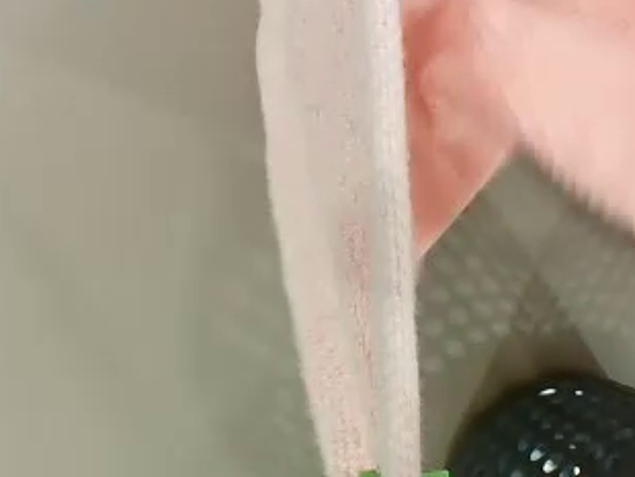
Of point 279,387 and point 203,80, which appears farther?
point 279,387

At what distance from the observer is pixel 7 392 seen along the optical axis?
18.58 inches

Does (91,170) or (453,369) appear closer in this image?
(91,170)

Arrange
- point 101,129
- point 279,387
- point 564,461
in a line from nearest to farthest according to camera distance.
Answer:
point 564,461
point 101,129
point 279,387

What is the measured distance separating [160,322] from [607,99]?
0.327 m

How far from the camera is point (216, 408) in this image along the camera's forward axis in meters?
0.503

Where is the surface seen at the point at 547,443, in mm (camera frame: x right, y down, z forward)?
(149, 131, 453)

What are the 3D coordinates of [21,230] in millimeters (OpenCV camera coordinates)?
(-192, -9, 458)

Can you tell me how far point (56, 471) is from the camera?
1.596 ft

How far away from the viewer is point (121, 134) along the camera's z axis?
1.517 feet

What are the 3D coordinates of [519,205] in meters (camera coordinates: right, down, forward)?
(0.145, -0.025, 0.524)

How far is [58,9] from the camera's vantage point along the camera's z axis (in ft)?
1.449

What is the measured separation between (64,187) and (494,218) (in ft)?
0.969

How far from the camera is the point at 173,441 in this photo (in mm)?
500

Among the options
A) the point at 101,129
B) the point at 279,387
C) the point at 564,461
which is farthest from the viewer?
the point at 279,387

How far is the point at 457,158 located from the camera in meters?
0.482

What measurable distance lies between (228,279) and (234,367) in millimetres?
62

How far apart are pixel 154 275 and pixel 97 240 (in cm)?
4.4

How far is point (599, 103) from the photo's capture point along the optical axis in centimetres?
45.2

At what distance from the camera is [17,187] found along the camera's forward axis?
0.454 metres

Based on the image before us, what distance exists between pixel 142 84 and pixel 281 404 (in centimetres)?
23.7

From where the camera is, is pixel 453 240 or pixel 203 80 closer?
pixel 203 80

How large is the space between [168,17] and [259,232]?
0.153 m
